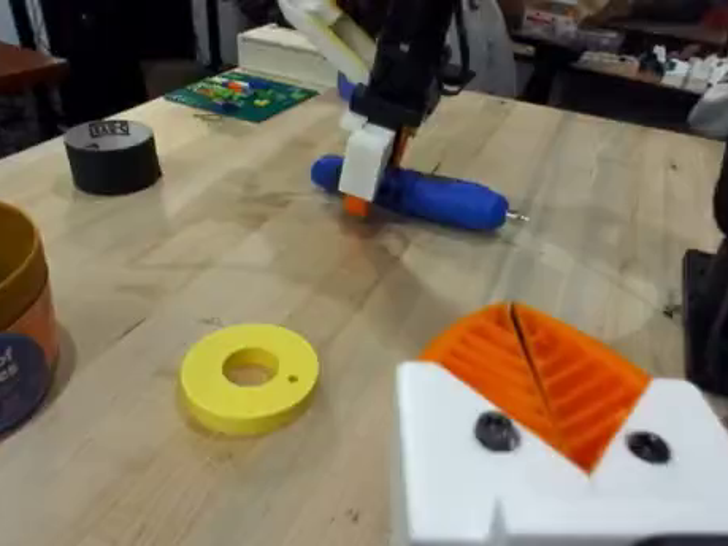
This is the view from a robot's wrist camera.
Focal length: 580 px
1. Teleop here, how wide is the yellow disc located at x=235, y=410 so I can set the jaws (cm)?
8 cm or so.
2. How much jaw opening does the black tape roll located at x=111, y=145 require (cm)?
That'd be about 8 cm.
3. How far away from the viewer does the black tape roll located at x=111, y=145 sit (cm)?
57 cm.
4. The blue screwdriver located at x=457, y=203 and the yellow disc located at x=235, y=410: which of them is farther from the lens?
The blue screwdriver is deeper.
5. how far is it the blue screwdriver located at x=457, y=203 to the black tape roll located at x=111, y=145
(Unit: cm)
That's roughly 35 cm.
